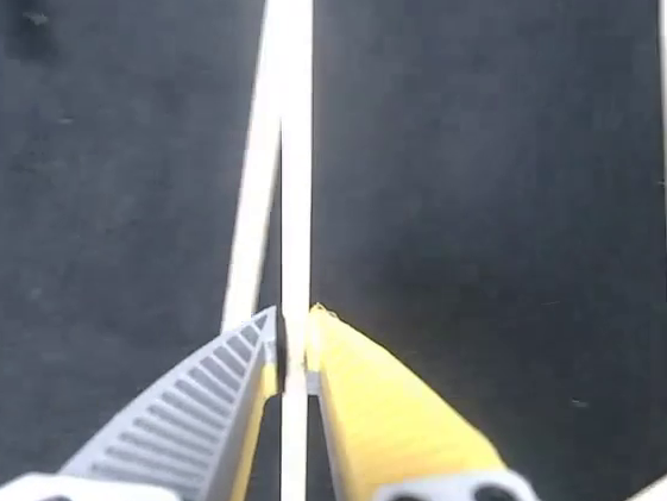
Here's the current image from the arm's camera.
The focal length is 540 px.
camera-to-tabletop at 480,198 distance (cm):
17.5
far object the surface at 211,406 vs the surface at 652,133:
surface at 652,133
the surface at 375,377 distance to camera (cm):
10.8
the surface at 170,8 observed depth (cm):
15.9
